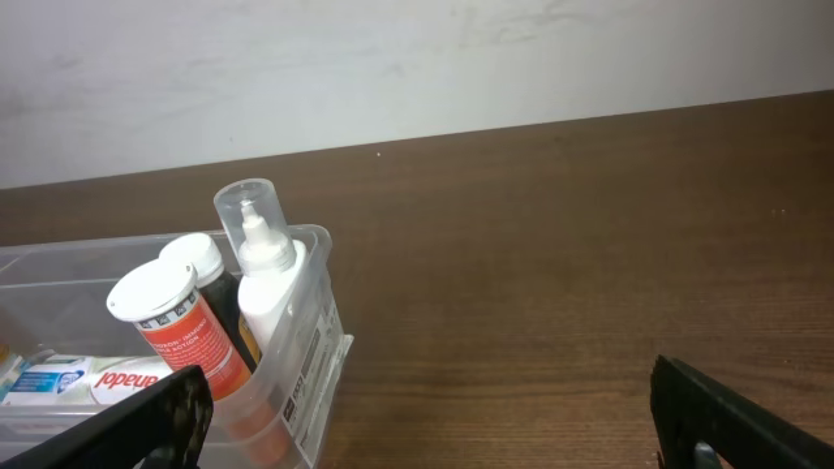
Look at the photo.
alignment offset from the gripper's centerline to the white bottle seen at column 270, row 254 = left 7.2 centimetres and down 2.7 centimetres
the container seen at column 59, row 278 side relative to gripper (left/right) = left
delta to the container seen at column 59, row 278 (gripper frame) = left 26.4 centimetres, down 8.8 centimetres and forward 19.5 centimetres
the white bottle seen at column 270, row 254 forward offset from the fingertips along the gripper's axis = 11.6 centimetres
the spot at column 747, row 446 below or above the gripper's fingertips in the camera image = below
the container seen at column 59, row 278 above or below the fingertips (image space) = above
